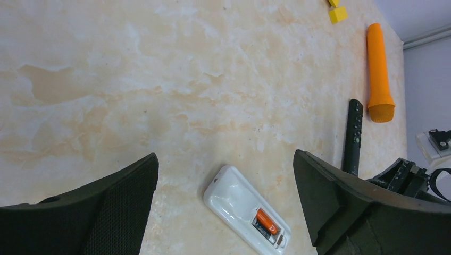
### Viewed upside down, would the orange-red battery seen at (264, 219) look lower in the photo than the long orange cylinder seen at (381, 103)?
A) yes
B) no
B) no

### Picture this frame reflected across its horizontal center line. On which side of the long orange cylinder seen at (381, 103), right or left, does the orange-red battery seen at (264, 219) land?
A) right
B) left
B) left

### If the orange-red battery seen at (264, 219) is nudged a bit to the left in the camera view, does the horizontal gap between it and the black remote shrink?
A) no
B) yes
A) no

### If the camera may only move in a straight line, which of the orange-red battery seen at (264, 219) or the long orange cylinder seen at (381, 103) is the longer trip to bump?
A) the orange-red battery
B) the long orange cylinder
B) the long orange cylinder

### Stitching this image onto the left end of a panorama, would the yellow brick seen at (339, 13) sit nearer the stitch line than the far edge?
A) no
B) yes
B) yes

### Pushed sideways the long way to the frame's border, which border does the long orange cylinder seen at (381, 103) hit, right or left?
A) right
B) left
B) left

